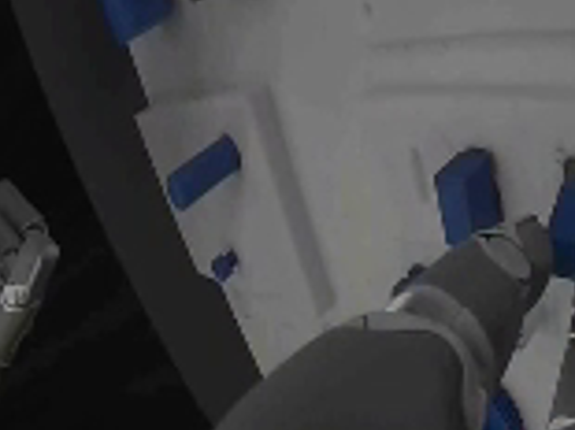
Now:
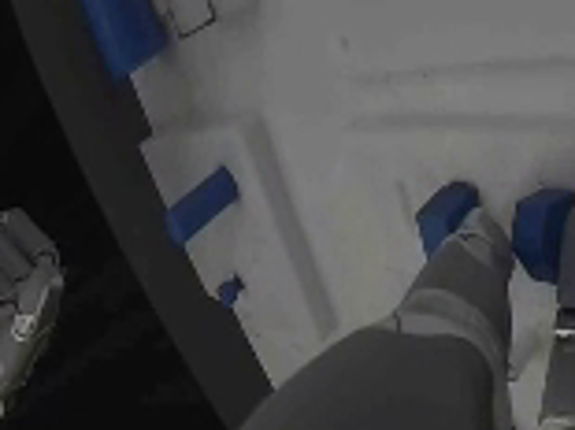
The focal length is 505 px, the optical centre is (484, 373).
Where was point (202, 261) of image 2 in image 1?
[195, 236]
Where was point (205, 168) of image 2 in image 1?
[206, 137]
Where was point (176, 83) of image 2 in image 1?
[178, 52]
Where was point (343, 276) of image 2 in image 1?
[344, 249]
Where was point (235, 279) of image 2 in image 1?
[230, 254]
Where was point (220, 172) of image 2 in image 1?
[223, 141]
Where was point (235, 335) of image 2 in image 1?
[224, 316]
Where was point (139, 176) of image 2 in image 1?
[132, 148]
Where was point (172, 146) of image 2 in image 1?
[171, 116]
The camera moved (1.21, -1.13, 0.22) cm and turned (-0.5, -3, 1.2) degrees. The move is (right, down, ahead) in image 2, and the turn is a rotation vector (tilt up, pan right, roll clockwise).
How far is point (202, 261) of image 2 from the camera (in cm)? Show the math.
In image 1: (195, 236)
Lens distortion: too large to triangulate
Depth ≈ 31.0 cm
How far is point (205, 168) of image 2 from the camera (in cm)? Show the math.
In image 1: (206, 137)
Lens distortion: too large to triangulate
Depth ≈ 23.7 cm
